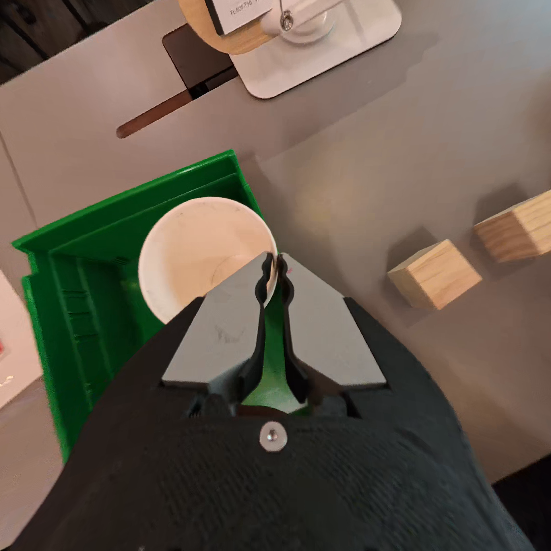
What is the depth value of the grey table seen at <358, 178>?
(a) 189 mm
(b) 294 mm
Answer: (b) 294 mm
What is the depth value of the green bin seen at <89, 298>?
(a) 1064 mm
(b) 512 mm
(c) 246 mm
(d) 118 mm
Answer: (c) 246 mm
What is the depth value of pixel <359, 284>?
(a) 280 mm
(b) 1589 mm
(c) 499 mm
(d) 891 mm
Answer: (a) 280 mm
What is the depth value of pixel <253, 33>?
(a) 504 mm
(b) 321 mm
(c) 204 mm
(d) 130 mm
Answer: (c) 204 mm
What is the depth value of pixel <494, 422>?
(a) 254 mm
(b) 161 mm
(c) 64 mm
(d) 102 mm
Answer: (a) 254 mm
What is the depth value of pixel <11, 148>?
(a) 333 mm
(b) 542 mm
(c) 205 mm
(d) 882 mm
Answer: (a) 333 mm
